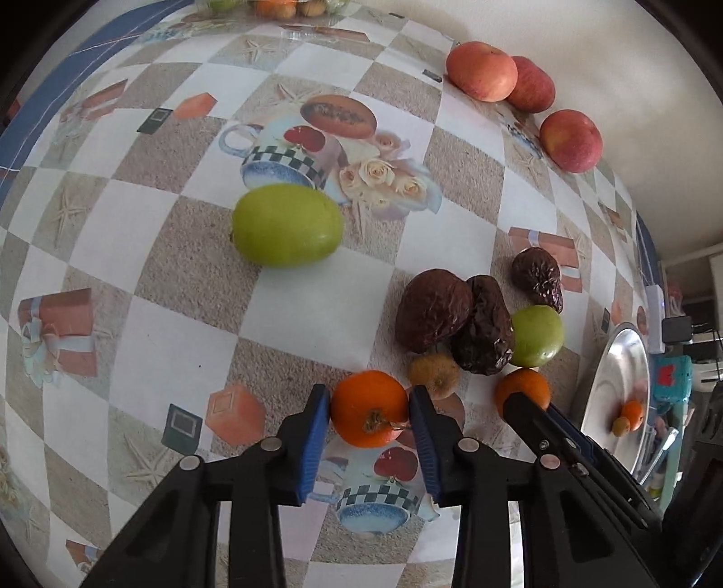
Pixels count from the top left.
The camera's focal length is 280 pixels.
Q: Which is further into the scene, the surface at (388, 469) or the surface at (535, 185)? Use a full sentence.
A: From the camera's viewpoint, the farther of the surface at (388, 469) and the surface at (535, 185) is the surface at (535, 185).
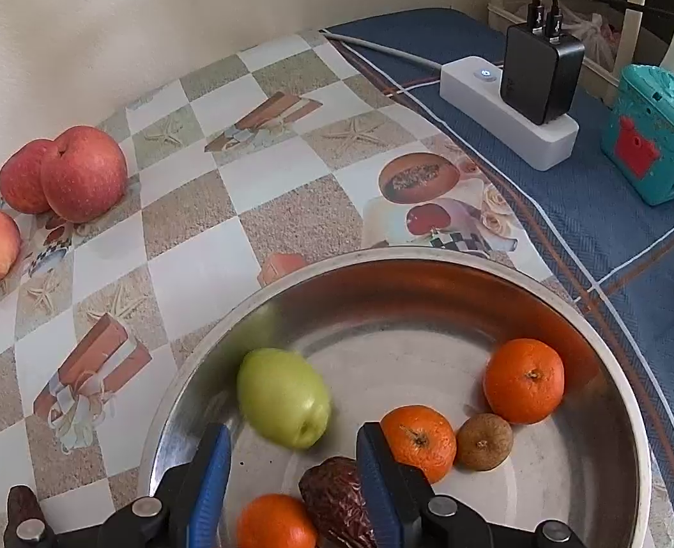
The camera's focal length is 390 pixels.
Q: Which is further into the scene, the surface at (292, 431) or the surface at (558, 159)? Use a full sentence.
A: From the camera's viewpoint, the farther of the surface at (292, 431) and the surface at (558, 159) is the surface at (558, 159).
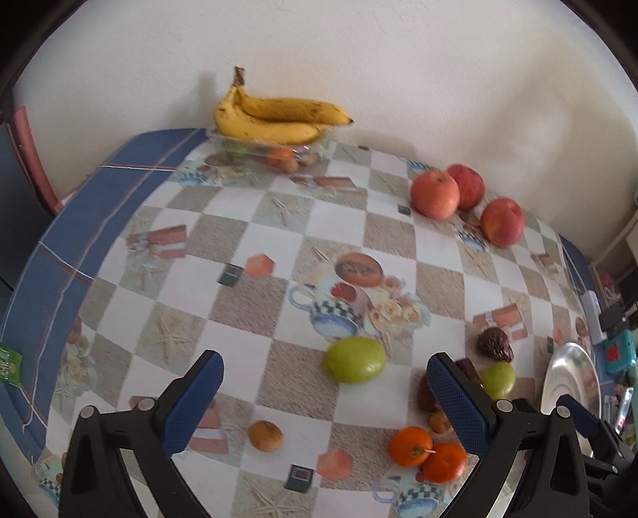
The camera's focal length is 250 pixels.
Q: Which is further into the scene, the surface at (446, 378) or the surface at (355, 93)? Use a full sentence.
A: From the camera's viewpoint, the farther of the surface at (446, 378) and the surface at (355, 93) is the surface at (355, 93).
